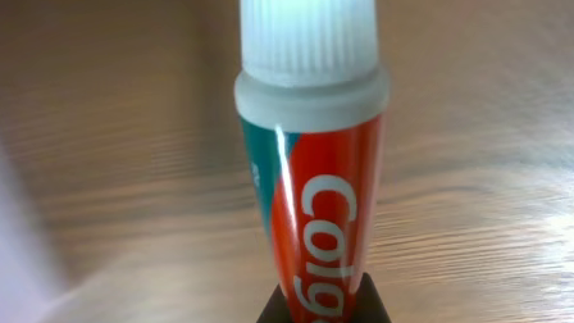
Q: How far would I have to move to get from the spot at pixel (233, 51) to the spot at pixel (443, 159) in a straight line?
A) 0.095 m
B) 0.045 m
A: A) 0.095 m
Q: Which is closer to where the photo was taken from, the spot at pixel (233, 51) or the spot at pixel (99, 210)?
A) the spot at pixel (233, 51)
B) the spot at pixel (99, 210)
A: A) the spot at pixel (233, 51)
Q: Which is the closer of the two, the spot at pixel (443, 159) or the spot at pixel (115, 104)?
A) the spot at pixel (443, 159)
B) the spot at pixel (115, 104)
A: A) the spot at pixel (443, 159)
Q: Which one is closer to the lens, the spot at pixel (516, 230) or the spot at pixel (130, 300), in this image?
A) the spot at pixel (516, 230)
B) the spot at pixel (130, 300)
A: A) the spot at pixel (516, 230)
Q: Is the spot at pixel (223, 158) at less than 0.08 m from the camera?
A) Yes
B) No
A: B) No
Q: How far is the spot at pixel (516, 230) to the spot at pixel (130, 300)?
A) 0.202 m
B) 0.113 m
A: A) 0.202 m
